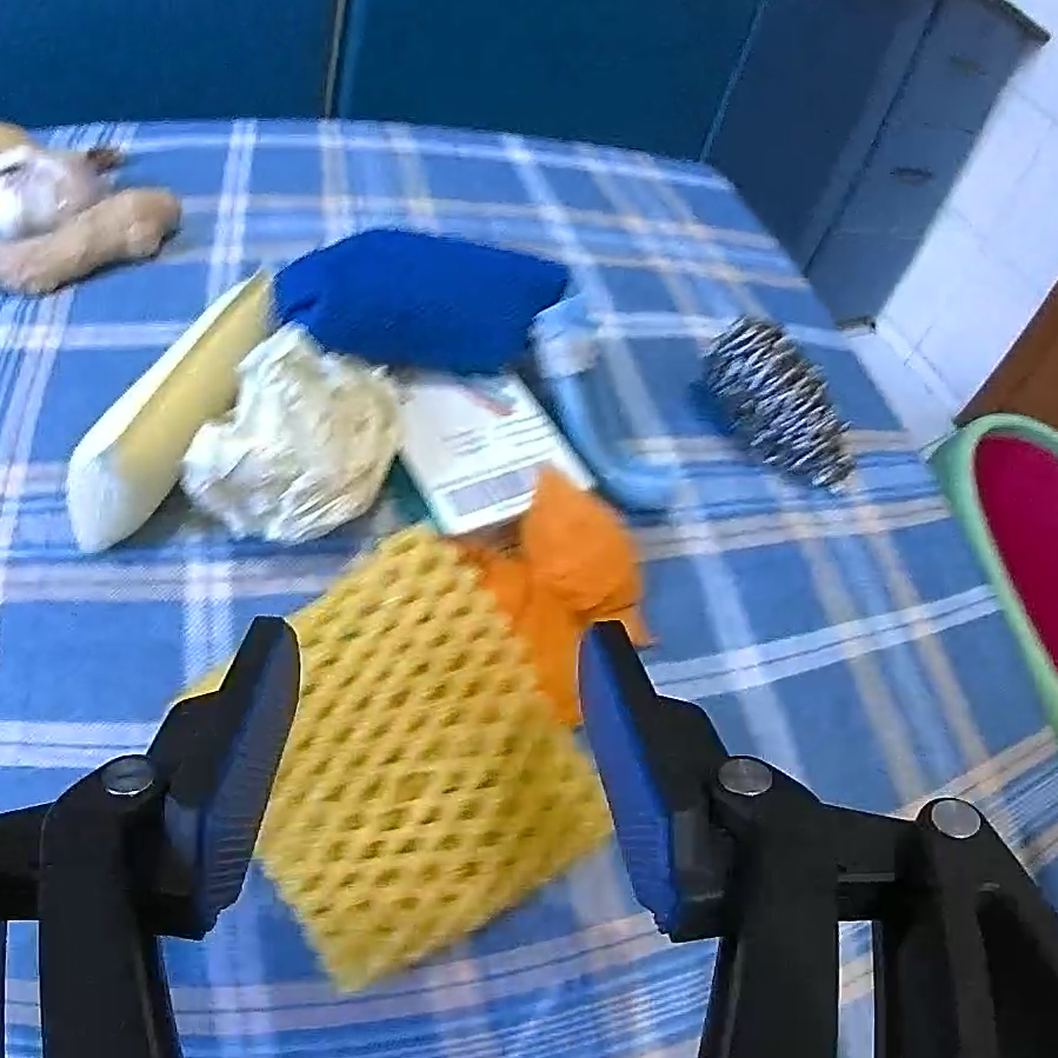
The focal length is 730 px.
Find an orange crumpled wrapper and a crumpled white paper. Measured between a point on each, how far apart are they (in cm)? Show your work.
Orange crumpled wrapper: at (580, 573), depth ~ 19.2 cm
Crumpled white paper: at (298, 456), depth ~ 17.2 cm
Offset across the image ~ 7.9 cm
Depth offset = 19.2 - 17.2 = 2.0 cm
Total distance = sqrt(offset across the image**2 + depth offset**2) = sqrt(7.9**2 + 2.0**2) = 8.1 cm
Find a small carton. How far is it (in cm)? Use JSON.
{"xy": [480, 456], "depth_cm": 21.3}
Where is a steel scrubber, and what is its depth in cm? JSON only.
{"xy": [780, 397], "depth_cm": 24.2}
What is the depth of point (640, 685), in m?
0.097
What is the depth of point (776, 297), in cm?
34.2
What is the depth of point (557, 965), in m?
0.139
